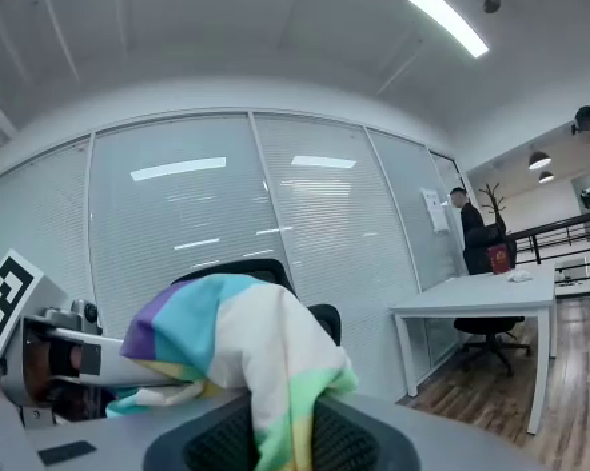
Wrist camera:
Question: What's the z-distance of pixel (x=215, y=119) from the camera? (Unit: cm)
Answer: Around 128.4 centimeters.

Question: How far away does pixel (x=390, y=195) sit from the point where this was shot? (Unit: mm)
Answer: About 1666 millimeters from the camera.

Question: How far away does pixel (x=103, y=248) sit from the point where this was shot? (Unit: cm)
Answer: Depth: 80.1 centimeters.

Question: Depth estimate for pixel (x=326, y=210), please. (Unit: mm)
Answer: 1351 millimeters from the camera.

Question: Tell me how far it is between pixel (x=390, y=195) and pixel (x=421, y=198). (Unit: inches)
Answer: It comes to 18.6 inches.

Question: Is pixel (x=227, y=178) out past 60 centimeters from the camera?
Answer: Yes

